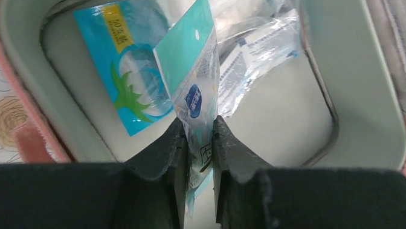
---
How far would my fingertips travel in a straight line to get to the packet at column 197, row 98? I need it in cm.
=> 3.9
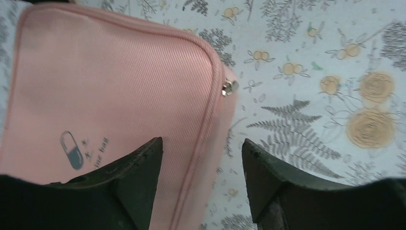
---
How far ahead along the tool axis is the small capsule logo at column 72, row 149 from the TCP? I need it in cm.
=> 2.0
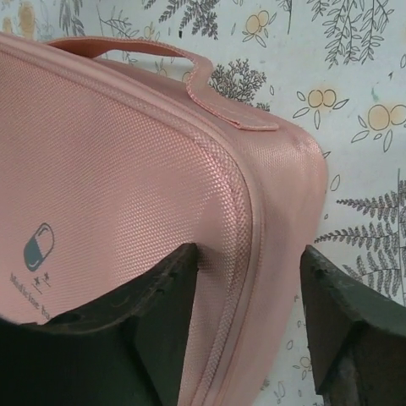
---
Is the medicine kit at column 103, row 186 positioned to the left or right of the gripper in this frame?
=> left
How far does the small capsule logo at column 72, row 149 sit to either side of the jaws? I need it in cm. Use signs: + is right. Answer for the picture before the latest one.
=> -12.4
